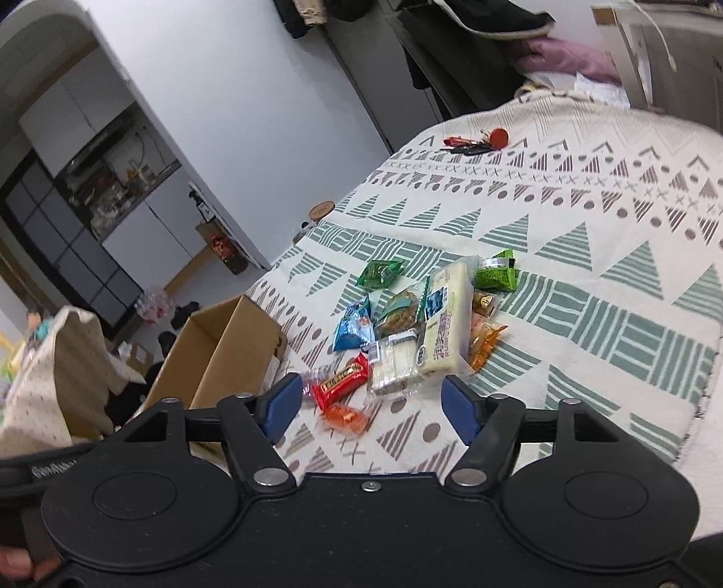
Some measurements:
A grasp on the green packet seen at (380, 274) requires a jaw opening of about 5.1 cm.
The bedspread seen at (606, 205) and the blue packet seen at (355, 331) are 34.7 cm apart.
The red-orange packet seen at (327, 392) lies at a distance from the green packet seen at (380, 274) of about 17.2 cm.
